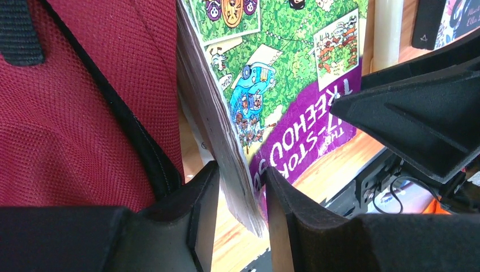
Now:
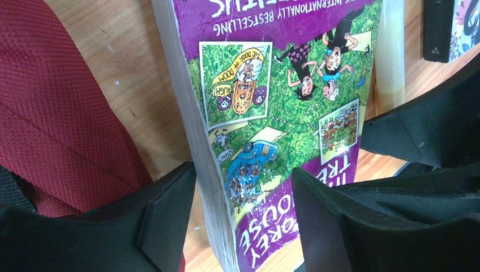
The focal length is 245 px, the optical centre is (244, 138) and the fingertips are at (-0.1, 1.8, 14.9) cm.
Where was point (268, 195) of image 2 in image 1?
[272, 130]
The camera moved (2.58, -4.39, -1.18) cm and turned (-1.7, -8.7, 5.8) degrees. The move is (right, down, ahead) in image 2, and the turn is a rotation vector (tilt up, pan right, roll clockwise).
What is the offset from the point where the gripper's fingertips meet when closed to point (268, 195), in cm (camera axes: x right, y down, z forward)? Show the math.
Match in image 1: (272, 130)
Lens distortion: small
Corrected for the turn = (272, 130) rotated by (1.7, 8.7, -5.8) degrees = (309, 118)
Parallax in y = 118 − 195 = -77 px
Pixels from centre = 118 − 138 = -20 px
Depth = (focal length × move down − pixels from centre × move ahead) ÷ parallax = (245 × (-4.39) − (-20) × (-1.18)) ÷ (-77) = (-1075.55 − 23.6) ÷ (-77) = -1099.15 ÷ (-77) = 14.3 cm
Right of the camera = (x − centre x) × depth ÷ focal length = (268 − 244) × 14.3 ÷ 245 = 1.4 cm
Down from the camera = (y − centre y) × depth ÷ focal length = (195 − 138) × 14.3 ÷ 245 = 3.3 cm
From the fingertips = (right, down, depth) − fingertips = (1.4, 3.3, 14.3) − (-0.1, 1.8, 14.9) = (1.5, 1.5, -0.6) cm
Is that point where the fingertips would close? yes
